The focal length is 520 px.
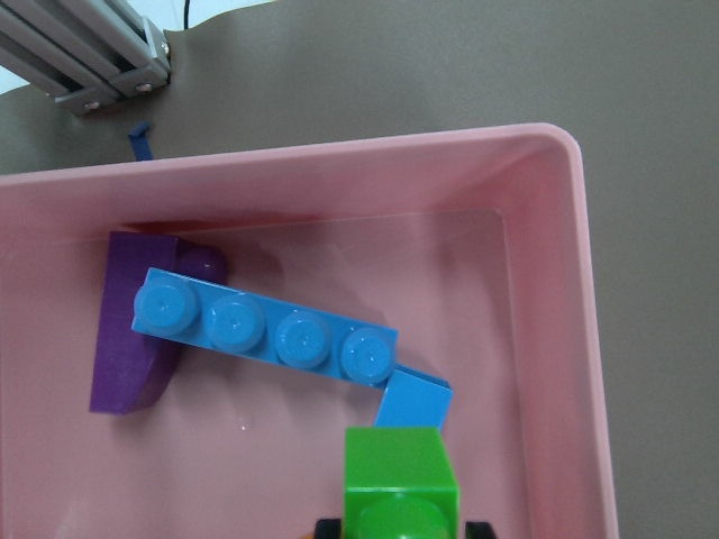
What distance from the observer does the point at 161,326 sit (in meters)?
0.235

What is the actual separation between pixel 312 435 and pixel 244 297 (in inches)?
3.77

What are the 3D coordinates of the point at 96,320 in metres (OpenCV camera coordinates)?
(-0.157, 0.031, 0.308)

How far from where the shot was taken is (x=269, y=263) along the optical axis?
0.985 ft

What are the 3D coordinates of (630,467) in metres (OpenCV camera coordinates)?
(0.142, 0.106, 0.274)

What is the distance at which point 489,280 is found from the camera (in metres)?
0.287

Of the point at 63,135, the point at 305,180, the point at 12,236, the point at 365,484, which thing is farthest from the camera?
the point at 63,135

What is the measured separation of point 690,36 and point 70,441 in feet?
1.389

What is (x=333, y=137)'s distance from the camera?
30.4 cm

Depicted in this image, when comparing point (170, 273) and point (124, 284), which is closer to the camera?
point (170, 273)

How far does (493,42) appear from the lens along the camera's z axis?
0.299 metres

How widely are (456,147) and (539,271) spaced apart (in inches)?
2.94

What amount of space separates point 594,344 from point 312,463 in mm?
172

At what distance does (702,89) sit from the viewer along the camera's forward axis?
0.937 ft

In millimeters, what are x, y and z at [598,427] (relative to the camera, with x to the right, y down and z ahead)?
(83, 56, 182)

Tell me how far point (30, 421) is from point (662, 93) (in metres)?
0.409

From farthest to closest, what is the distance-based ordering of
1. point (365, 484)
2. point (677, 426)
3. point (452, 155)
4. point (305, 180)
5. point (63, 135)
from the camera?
point (63, 135) → point (677, 426) → point (305, 180) → point (452, 155) → point (365, 484)

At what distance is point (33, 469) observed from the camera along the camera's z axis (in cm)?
30.5

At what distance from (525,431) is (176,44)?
30.1 centimetres

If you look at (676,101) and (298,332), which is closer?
(298,332)

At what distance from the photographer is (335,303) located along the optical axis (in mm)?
295

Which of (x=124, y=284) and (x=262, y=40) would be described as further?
(x=262, y=40)

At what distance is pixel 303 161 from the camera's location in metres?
0.204
